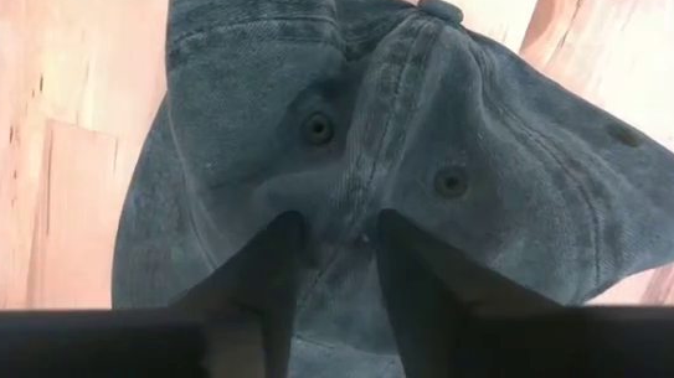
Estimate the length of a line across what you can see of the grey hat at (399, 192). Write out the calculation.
True span ≈ 12.2 cm
Edges: (164, 100), (619, 278)
Span in pixels = √((619 − 164)² + (278 − 100)²) = 489 px
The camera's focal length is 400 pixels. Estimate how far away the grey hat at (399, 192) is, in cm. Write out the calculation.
Depth = focal length × true span ÷ span in pixels = 400 × 12.2 ÷ 489 = 10.0 cm
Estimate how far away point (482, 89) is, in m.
0.109
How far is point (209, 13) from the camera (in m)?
0.099
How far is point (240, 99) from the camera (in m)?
0.103
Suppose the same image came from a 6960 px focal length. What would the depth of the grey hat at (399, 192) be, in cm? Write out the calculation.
Depth = focal length × true span ÷ span in pixels = 6960 × 12.2 ÷ 489 = 173.6 cm
